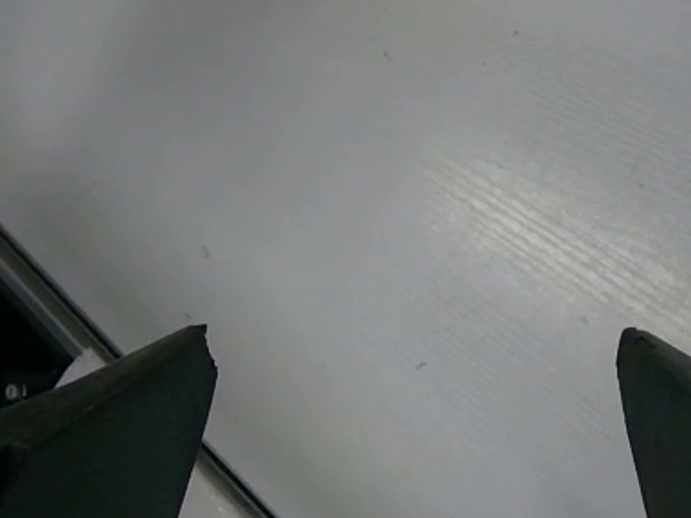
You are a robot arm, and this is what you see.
Looking through the camera, point x=529, y=69 is about 35.2 cm away.
As the crow flies, point x=529, y=509 to point x=283, y=87 is 28.1 cm.
From the viewpoint of this photo, point x=31, y=9 is 60.9 cm away.
The direct distance between point x=31, y=9 and point x=450, y=419 works out to 49.7 cm.
Of point x=283, y=87 and point x=529, y=509, the shallower in depth is point x=529, y=509.
The camera sees point x=112, y=249 at a depth of 49.0 cm.
